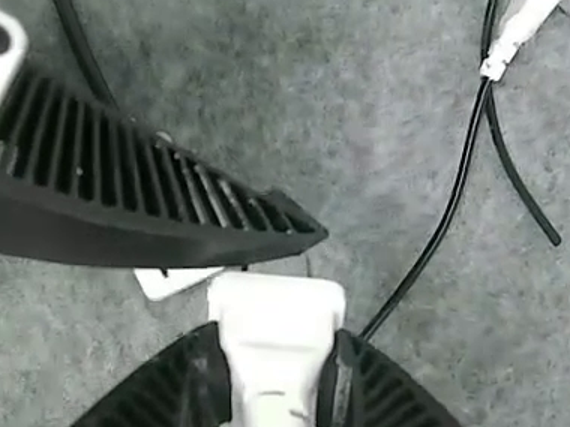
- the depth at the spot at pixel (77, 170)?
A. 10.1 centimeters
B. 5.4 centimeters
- A
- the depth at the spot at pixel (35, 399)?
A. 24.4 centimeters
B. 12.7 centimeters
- A
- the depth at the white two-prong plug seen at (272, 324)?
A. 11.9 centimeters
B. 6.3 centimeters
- A
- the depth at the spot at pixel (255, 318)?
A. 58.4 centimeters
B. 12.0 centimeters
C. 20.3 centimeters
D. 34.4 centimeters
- B
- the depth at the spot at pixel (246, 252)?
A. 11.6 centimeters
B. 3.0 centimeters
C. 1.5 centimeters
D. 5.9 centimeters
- A
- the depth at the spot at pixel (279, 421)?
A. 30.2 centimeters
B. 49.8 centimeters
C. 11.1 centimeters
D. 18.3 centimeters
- C
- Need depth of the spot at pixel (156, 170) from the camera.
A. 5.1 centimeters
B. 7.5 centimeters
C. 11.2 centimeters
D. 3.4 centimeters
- C
